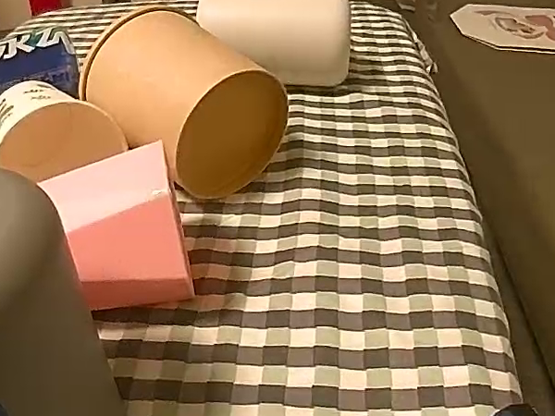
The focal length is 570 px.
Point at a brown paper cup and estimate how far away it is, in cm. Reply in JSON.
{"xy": [160, 74], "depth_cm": 26.9}
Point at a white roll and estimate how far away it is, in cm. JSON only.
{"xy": [294, 32], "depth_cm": 35.8}
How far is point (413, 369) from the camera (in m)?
0.213
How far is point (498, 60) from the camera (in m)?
0.898
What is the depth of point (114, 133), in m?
0.274
